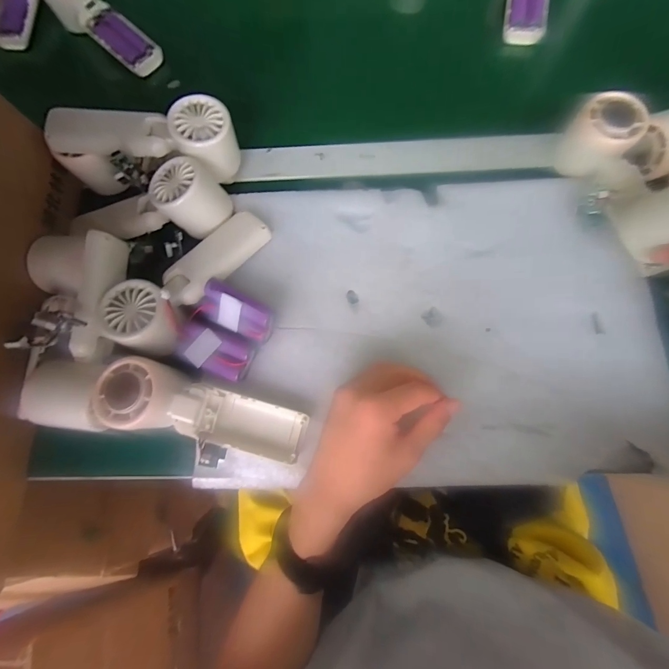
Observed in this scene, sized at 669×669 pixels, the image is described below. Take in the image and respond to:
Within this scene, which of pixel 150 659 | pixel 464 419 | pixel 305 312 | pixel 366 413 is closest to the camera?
pixel 366 413

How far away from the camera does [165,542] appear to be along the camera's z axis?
60.9cm

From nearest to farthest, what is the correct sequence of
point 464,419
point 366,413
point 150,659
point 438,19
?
point 366,413 → point 464,419 → point 438,19 → point 150,659

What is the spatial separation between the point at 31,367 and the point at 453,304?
1.208ft

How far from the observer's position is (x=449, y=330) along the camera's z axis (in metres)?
0.307

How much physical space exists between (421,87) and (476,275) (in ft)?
1.324

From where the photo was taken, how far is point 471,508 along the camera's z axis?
363mm

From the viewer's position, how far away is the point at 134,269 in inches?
13.06

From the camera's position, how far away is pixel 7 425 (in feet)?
0.914

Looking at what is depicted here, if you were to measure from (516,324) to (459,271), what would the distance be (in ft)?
0.230

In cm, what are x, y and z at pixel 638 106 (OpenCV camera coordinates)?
(26.2, -19.7, 28.9)

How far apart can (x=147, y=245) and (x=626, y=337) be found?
0.453m

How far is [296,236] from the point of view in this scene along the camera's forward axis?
0.329 m

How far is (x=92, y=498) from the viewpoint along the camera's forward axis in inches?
18.69

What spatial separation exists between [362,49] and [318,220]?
1.244ft

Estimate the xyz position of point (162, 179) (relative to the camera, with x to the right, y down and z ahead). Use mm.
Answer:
(-157, -142, 306)

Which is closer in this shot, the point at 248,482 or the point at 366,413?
the point at 366,413

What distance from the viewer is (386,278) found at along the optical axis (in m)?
0.321

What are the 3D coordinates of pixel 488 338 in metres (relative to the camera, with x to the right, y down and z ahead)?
(0.138, 0.004, 0.302)

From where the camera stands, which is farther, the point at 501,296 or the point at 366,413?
the point at 501,296

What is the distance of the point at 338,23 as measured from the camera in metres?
0.496

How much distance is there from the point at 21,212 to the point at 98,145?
0.089m

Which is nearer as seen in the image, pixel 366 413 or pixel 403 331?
pixel 366 413
